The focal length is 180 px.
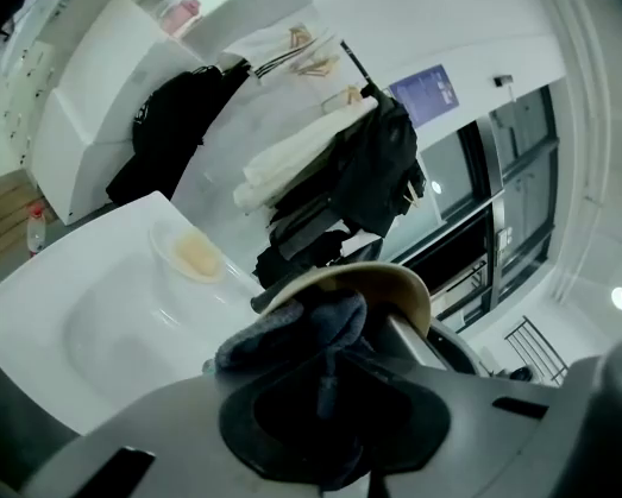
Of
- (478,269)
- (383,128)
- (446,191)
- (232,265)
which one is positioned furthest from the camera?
(478,269)

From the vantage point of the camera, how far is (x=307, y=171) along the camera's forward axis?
35.28 inches

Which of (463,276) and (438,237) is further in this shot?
(463,276)

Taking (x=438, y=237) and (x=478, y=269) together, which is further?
(x=478, y=269)

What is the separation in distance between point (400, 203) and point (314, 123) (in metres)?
0.494

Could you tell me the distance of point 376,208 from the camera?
2.267 ft

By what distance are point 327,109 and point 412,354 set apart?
3.597 ft

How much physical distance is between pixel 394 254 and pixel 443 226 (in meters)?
0.608

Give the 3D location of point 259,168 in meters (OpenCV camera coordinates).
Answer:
(-0.180, -0.284, 0.600)

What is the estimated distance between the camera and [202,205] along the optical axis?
1047 millimetres

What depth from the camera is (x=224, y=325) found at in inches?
12.14

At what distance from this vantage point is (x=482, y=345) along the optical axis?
2473 millimetres

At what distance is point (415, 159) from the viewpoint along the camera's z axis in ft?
2.559

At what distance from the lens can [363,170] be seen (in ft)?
2.073

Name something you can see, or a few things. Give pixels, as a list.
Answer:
- dark grey cloth (297, 329)

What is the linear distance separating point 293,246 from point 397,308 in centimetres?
73.2

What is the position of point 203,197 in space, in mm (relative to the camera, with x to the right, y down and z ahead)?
(-664, -323, 1027)

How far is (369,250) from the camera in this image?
90.5 centimetres
